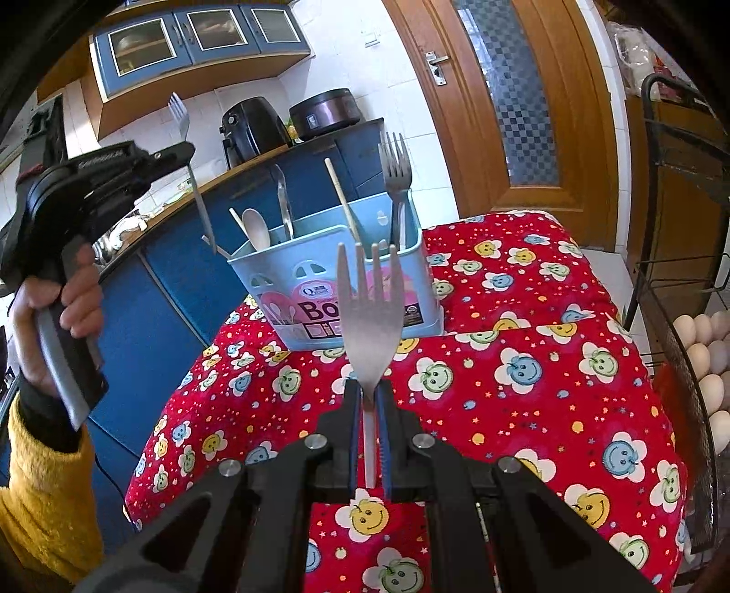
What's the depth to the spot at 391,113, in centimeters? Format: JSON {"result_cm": 111.9}
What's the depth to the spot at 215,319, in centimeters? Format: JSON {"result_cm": 67.8}
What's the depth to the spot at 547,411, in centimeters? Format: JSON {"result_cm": 16.1}
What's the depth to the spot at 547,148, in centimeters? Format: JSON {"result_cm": 86.6}
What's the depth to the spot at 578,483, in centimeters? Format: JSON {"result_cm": 11.1}
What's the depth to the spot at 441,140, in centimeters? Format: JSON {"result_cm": 109.4}
